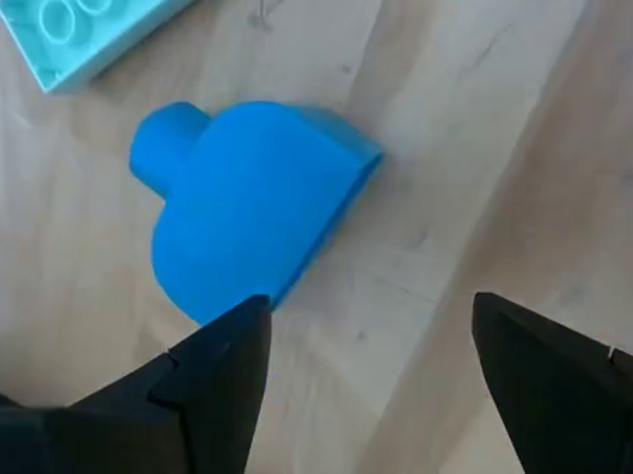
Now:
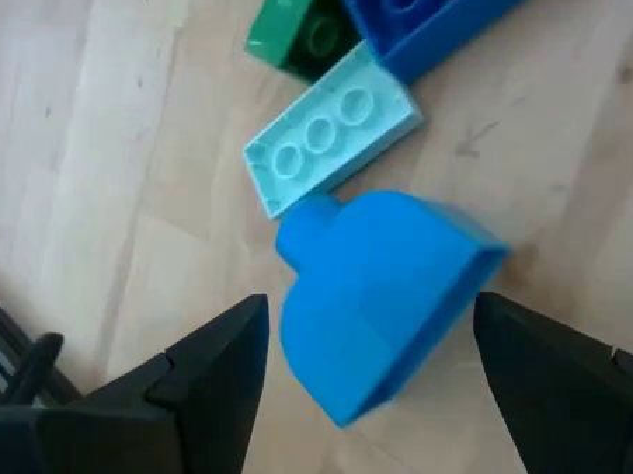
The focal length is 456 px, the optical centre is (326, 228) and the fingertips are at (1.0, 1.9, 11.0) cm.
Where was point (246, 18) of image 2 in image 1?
out of view
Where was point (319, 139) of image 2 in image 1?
out of view
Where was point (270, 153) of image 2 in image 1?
[33, 8]
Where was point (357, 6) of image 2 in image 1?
out of view
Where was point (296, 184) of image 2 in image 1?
[74, 50]
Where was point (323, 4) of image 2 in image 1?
out of view
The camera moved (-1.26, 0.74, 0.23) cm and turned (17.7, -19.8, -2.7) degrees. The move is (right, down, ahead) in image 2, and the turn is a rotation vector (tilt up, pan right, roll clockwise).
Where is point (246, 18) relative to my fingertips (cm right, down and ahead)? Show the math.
Same point in image 1: out of view, so can't triangulate
Depth by eye ≈ 21.0 cm
Right of the camera = (x − centre x) × depth / focal length = (246 − 326) × 21.0 / 456 = -3.7 cm
Down from the camera = (y − centre y) × depth / focal length = (18 − 228) × 21.0 / 456 = -9.7 cm
From the fingertips = (right, down, depth) − fingertips = (-3.7, -9.7, 21.0) − (1.0, 1.9, 11.0) = (-4.7, -11.6, 10.0) cm
Between the fingers? no
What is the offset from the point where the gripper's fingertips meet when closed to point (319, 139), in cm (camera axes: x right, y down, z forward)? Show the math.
Same point in image 1: out of view, so can't triangulate
Depth by eye ≈ 17.5 cm
Right of the camera = (x − centre x) × depth / focal length = (319 − 326) × 17.5 / 456 = -0.3 cm
Down from the camera = (y − centre y) × depth / focal length = (139 − 228) × 17.5 / 456 = -3.4 cm
From the fingertips = (right, down, depth) − fingertips = (-0.3, -3.4, 17.5) − (1.0, 1.9, 11.0) = (-1.3, -5.3, 6.5) cm
Between the fingers? no
